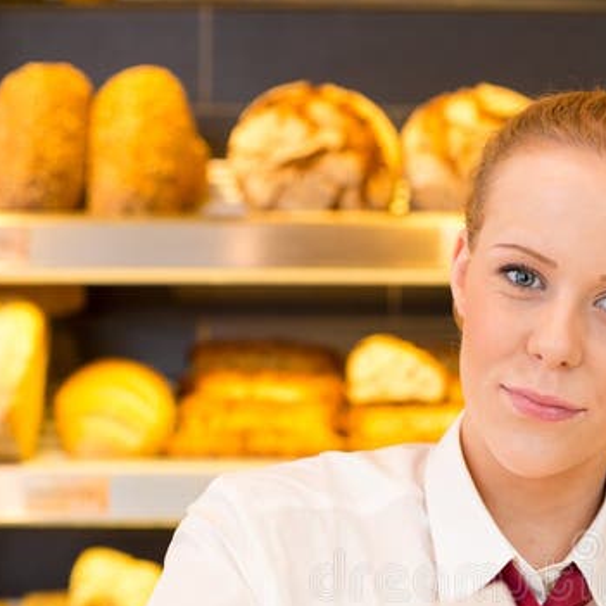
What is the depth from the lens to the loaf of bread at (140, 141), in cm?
245.7
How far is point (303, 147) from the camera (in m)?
2.443
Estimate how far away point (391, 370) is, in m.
2.535
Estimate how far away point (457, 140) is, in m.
2.469
